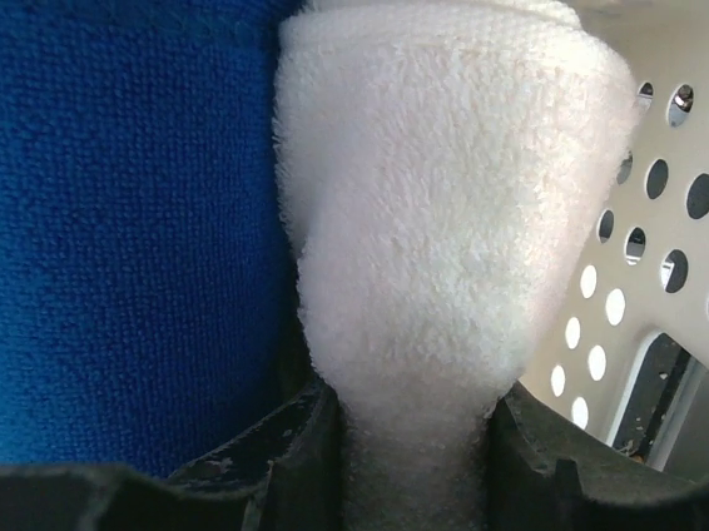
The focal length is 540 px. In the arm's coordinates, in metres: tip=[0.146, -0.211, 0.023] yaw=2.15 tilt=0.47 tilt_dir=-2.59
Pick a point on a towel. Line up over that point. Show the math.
Towel: pixel (84, 107)
Going straight down, the gripper lands at: (416, 362)
Error right in the picture ≈ -0.051 m
Error up in the picture ≈ 0.069 m
Picture right, in the arm's axes = (cos(yaw), sin(yaw)) = (cos(2.15), sin(2.15)) = (-0.547, 0.837)
Picture up, in the arm's axes = (-sin(yaw), cos(yaw)) = (-0.837, -0.547)
Move = error right · picture right + error up · picture up = -0.051 · (-0.547, 0.837) + 0.069 · (-0.837, -0.547) = (-0.030, -0.080) m
Target = tip + move = (0.146, -0.211) + (-0.030, -0.080) = (0.116, -0.291) m
Length of the move = √((-0.030)² + (-0.080)²) = 0.085 m
Lined up to begin with (within 0.02 m)? 0.085 ≥ 0.02, so no
